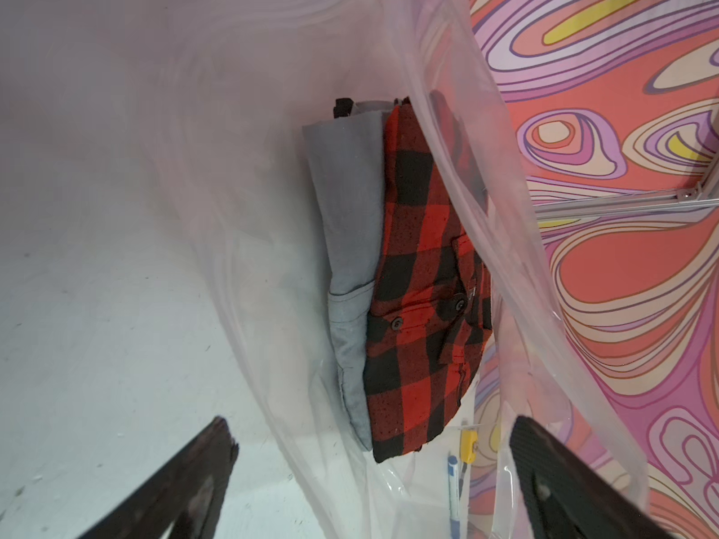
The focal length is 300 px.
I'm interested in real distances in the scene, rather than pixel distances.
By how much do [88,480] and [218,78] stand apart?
22.3 cm

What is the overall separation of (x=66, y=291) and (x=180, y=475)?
119 mm

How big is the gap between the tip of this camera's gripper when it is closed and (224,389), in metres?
0.144

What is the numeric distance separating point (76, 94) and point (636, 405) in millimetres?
878

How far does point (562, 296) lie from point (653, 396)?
24.0 cm

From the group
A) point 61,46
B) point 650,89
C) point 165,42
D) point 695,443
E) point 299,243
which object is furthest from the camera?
point 695,443

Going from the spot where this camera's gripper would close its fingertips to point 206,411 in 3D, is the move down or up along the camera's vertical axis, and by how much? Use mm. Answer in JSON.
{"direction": "down", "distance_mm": 34}

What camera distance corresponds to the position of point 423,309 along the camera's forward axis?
0.303 metres

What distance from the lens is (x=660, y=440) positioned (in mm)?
548

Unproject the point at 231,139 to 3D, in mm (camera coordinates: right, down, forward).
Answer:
(-89, -85, 212)

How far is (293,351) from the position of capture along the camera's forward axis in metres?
0.253

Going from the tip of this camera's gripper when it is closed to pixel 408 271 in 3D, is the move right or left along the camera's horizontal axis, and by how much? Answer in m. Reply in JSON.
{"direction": "right", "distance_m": 0.043}

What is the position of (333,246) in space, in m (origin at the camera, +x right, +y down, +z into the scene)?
(-0.021, -0.018, 0.249)

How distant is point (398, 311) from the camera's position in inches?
11.11

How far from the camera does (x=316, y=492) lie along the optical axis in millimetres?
271

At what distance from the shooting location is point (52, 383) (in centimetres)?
13.9

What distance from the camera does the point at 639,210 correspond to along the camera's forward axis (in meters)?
0.670

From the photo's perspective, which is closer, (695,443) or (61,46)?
(61,46)

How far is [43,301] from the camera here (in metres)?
0.137

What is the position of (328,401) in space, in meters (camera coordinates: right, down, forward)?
(-0.028, 0.117, 0.287)

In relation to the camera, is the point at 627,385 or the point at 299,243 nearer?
the point at 299,243

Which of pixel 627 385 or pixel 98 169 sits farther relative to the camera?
pixel 627 385

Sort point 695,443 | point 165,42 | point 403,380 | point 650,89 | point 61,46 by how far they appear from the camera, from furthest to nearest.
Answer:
point 695,443 → point 650,89 → point 403,380 → point 165,42 → point 61,46

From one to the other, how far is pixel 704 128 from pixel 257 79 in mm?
740

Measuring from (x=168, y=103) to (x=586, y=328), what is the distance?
2.705ft

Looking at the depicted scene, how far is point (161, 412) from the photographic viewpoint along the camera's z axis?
0.568 feet

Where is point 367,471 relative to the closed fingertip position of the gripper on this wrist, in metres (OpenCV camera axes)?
(0.006, 0.161, 0.242)
